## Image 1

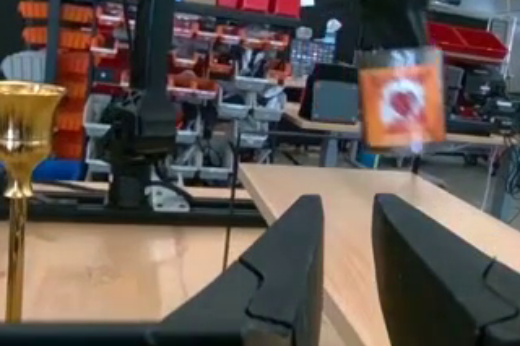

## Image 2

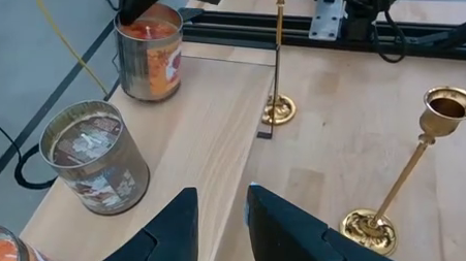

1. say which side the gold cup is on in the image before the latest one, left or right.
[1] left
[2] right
1
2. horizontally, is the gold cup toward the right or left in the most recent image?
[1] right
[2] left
1
